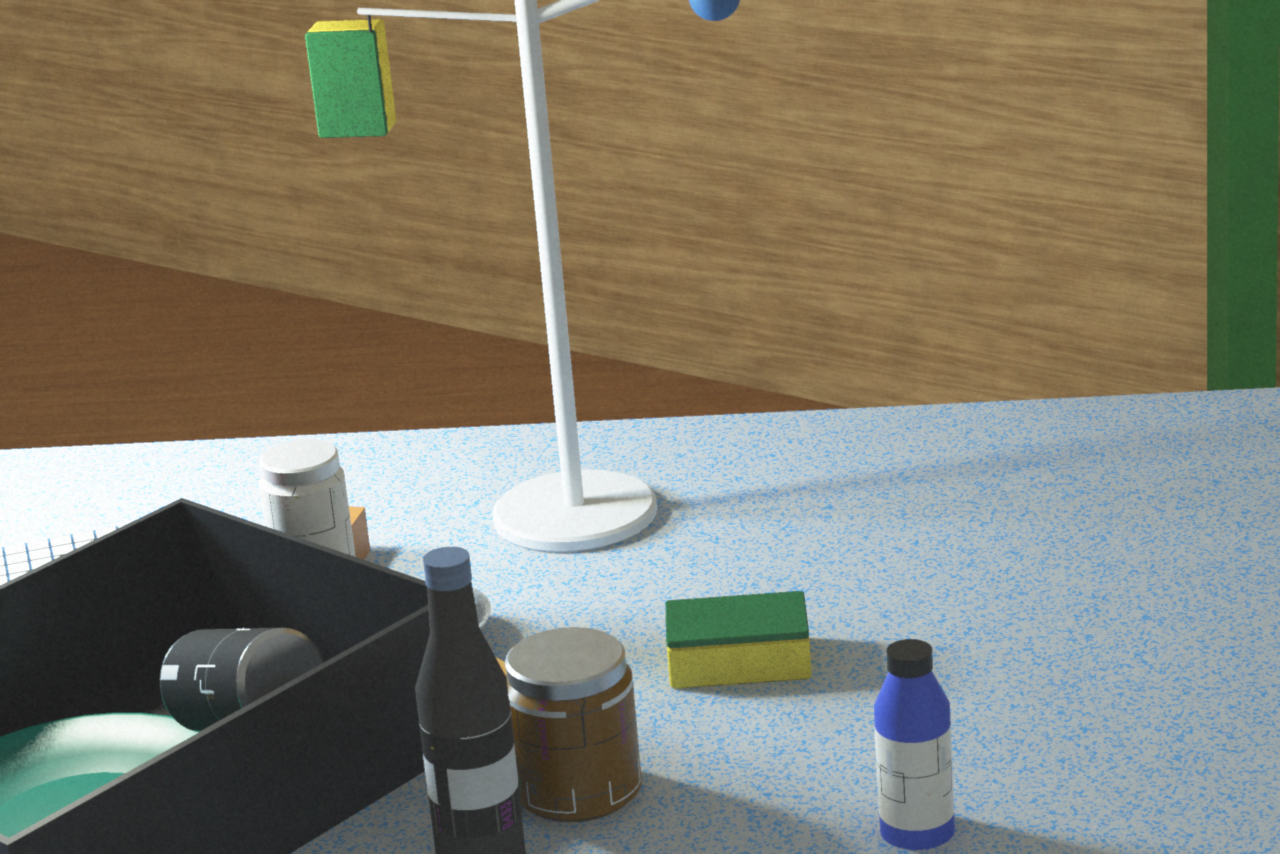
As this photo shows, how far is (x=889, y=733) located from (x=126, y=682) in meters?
0.644

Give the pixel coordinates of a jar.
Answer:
[573, 724]

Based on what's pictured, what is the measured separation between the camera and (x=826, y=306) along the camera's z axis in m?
4.623

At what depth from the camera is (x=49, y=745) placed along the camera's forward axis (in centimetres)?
210.3

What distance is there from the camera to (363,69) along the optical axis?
2.295m

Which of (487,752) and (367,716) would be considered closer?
(487,752)

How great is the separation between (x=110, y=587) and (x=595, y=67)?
8.676 feet

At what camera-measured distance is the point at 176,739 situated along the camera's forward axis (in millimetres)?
2094

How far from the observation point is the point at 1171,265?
4.216 m

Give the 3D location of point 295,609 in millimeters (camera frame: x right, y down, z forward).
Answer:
(-259, 137, 2182)

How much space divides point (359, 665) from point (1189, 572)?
675 millimetres

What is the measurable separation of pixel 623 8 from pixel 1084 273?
2.893ft

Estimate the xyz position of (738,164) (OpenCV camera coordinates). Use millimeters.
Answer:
(157, -418, 4621)

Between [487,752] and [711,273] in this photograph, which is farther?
[711,273]

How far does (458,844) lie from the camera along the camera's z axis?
1.905m

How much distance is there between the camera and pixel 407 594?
208.3cm

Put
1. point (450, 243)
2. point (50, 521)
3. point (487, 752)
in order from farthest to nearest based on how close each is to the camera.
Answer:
point (450, 243)
point (50, 521)
point (487, 752)

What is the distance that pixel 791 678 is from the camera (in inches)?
84.32
